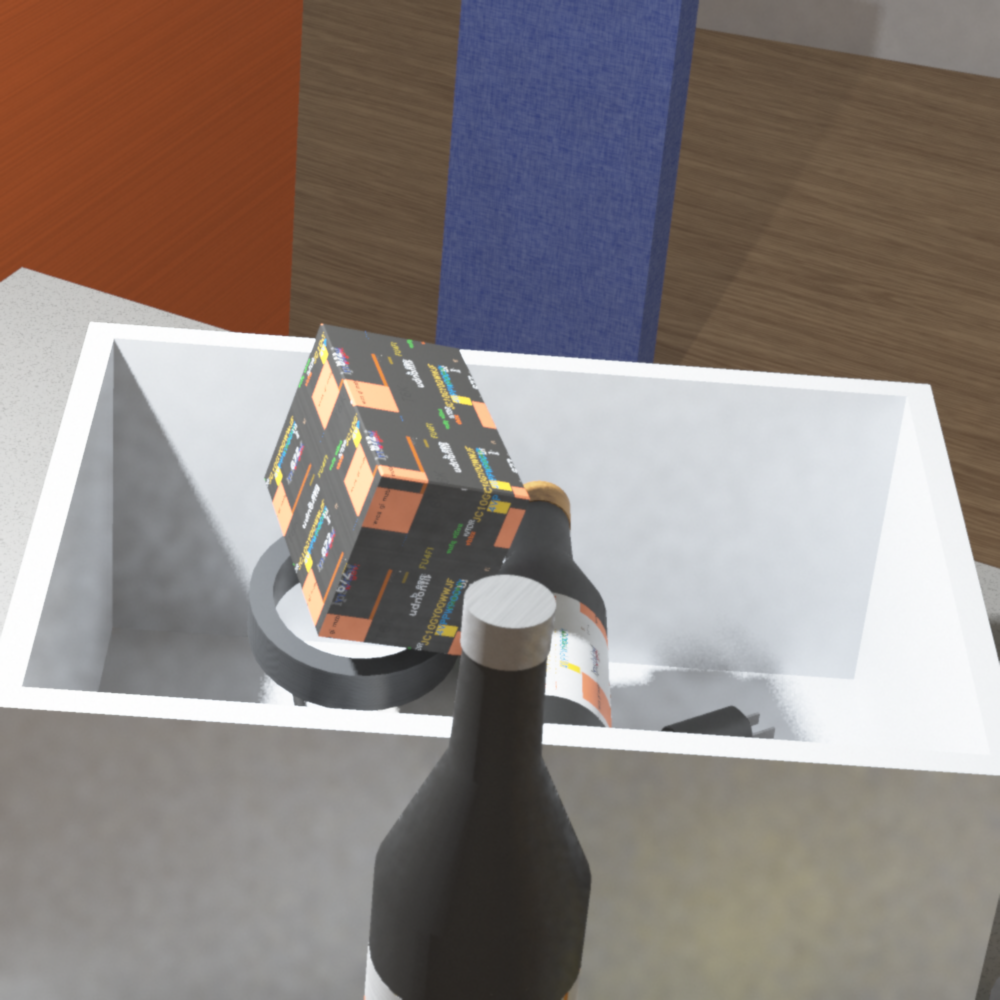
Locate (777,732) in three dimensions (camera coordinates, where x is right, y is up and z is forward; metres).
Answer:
(0.136, -0.114, 1.331)

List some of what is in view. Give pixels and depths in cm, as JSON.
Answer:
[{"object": "bottle", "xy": [485, 832], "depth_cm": 90.7}]

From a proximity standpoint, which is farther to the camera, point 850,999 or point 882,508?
point 882,508

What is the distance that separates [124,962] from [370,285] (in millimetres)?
2620

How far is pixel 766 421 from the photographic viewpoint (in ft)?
4.238

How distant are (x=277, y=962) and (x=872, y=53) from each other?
357.6 cm

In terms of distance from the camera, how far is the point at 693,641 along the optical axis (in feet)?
4.466

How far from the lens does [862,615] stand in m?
1.352

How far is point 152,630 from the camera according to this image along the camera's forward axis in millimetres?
1361

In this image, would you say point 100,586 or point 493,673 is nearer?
point 493,673

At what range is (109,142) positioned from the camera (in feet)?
7.215

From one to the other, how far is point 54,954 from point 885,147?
3.266 m

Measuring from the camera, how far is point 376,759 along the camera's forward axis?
3.412ft

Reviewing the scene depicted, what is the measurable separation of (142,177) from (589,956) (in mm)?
1304

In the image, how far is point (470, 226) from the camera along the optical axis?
10.964 feet

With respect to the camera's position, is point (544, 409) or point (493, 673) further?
point (544, 409)

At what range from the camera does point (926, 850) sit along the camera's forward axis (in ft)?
3.483

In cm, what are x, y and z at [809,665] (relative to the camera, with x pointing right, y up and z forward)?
(15.6, -8.4, 136.9)
